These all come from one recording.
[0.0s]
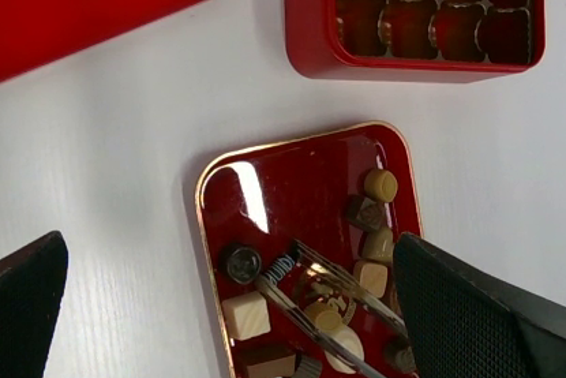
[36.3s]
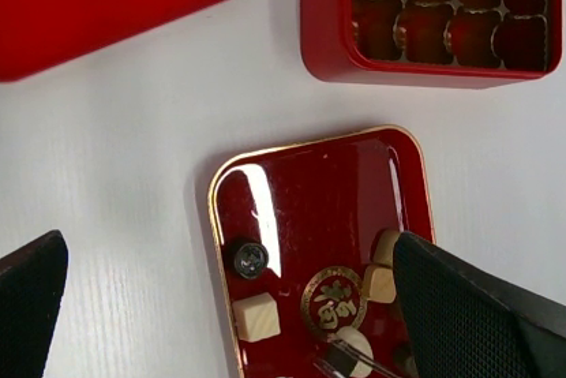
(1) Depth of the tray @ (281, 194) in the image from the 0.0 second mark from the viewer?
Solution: 37.1 centimeters
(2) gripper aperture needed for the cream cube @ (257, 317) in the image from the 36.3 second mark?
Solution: 2.9 centimeters
